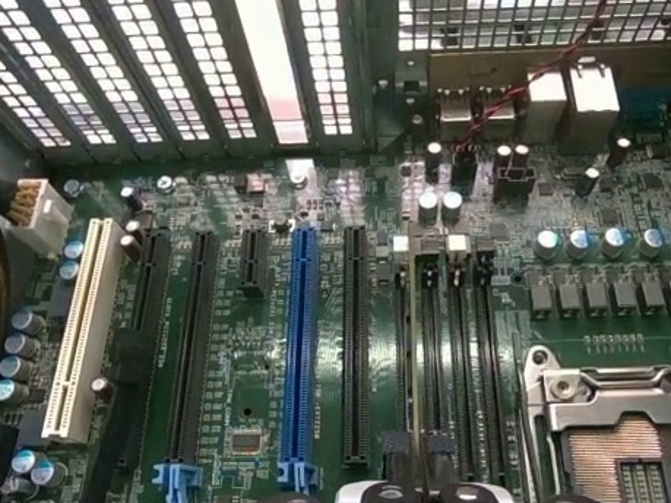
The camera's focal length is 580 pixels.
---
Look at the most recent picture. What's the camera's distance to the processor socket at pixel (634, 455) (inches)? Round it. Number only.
7
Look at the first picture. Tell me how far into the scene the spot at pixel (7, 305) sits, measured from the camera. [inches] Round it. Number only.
9
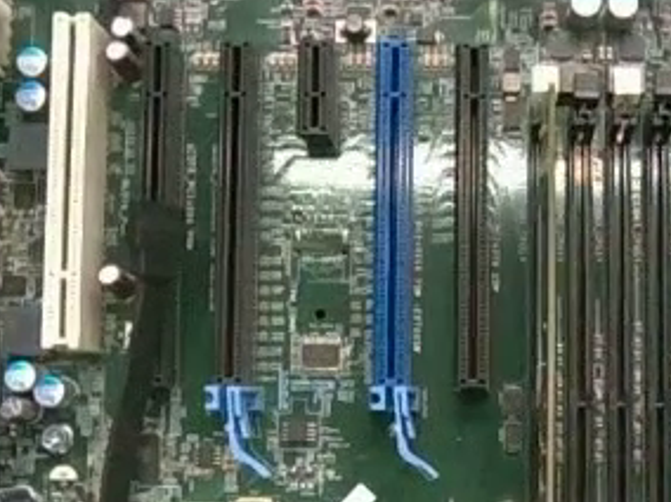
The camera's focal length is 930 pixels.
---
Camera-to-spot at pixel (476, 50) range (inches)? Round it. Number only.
10
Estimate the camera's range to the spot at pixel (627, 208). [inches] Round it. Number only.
9
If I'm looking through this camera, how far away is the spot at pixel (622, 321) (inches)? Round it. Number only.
9
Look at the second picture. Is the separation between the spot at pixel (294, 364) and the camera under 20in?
yes
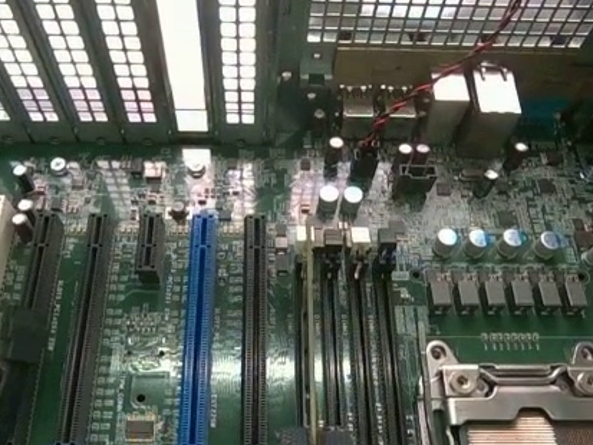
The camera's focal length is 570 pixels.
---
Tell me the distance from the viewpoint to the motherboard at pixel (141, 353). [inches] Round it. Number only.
8
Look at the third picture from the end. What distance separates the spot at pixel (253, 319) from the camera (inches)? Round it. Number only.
9
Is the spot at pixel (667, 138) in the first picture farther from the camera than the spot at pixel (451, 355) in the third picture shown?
yes
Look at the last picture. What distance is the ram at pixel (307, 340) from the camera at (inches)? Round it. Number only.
8
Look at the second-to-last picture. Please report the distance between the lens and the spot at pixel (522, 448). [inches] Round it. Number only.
9
